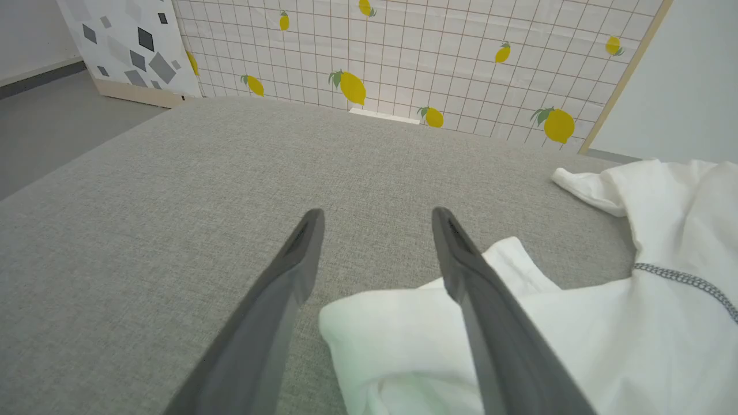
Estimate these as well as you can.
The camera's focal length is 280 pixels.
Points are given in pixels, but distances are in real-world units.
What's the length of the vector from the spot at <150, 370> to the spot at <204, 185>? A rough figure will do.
The direct distance between the spot at <150, 370> and the spot at <204, 185> works out to 15 cm.

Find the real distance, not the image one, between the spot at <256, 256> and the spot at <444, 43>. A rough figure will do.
Taking depth into account, the spot at <256, 256> and the spot at <444, 43> are 75 cm apart.

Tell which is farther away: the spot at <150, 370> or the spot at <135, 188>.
Of the spot at <150, 370> and the spot at <135, 188>, the camera is farther from the spot at <135, 188>.

